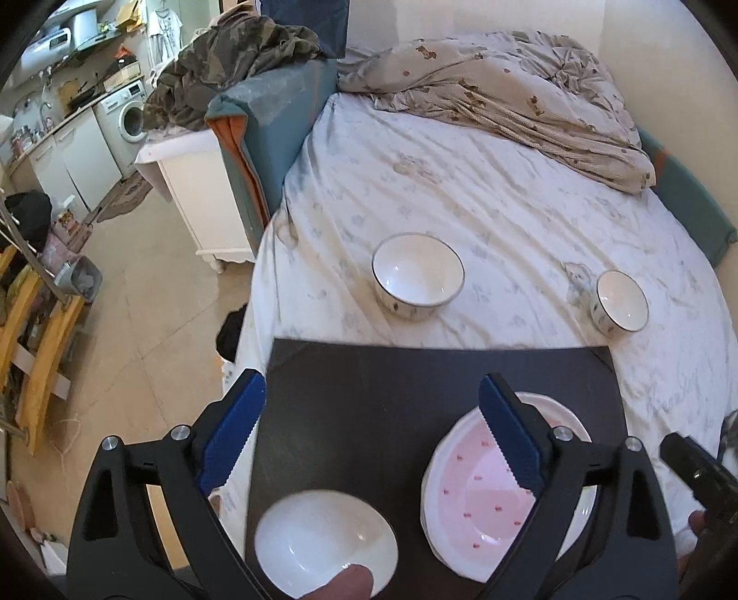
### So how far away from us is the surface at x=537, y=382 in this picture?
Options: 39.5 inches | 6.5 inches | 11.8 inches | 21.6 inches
11.8 inches

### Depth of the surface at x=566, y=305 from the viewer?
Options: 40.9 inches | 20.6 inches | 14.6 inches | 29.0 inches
14.6 inches

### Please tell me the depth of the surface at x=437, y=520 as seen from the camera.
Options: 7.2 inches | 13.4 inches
7.2 inches

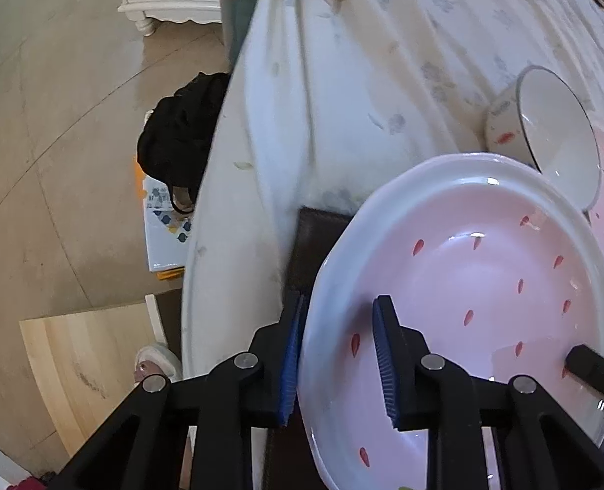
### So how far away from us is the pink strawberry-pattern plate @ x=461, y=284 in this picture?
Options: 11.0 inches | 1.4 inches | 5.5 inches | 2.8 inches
5.5 inches

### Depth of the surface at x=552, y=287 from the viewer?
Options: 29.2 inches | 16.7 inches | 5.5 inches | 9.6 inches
5.5 inches

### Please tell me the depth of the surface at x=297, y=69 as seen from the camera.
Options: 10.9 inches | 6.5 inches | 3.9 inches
6.5 inches

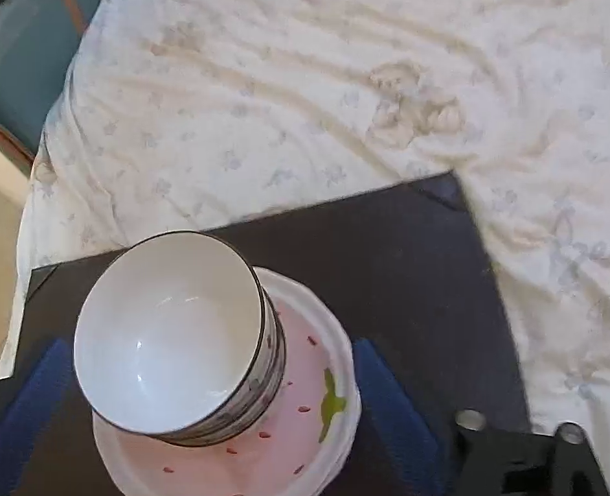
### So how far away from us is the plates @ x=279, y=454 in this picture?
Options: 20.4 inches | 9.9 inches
9.9 inches

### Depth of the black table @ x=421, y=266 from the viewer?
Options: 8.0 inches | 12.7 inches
12.7 inches

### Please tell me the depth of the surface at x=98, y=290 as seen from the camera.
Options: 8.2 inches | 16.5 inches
8.2 inches

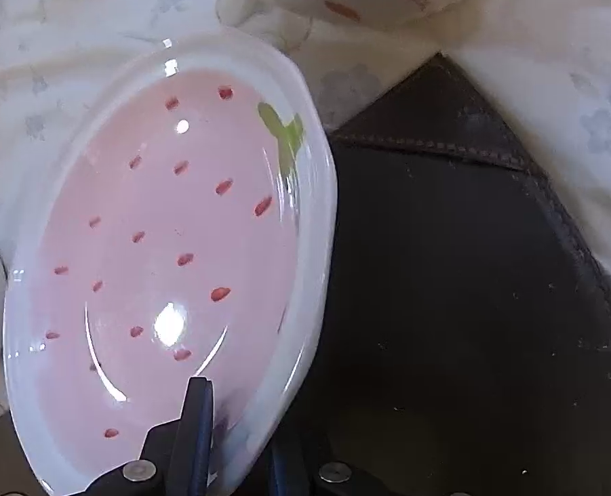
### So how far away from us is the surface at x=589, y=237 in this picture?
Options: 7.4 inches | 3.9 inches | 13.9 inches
3.9 inches

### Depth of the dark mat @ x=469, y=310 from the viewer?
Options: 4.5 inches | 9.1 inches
4.5 inches

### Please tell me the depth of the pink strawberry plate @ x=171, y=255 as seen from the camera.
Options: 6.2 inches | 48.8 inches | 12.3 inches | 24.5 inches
6.2 inches

